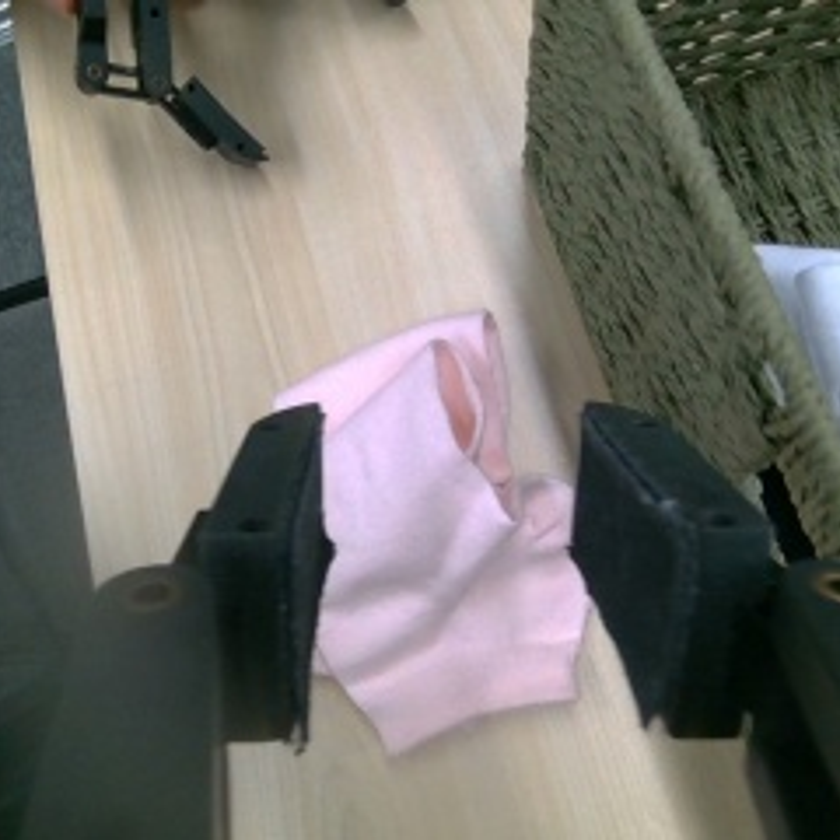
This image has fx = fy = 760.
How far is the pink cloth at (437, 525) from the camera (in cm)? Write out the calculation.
Real size ~ 12.5 cm
Opposite edges: (405, 335), (470, 718)
Size in pixels = sqrt((470 - 405)**2 + (718 - 335)**2) = 388 px
Depth = focal length * real size / size in pixels = 760 * 12.5 / 388 = 24.5 cm
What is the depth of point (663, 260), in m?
0.180
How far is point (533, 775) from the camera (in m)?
0.234
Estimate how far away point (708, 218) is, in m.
0.150
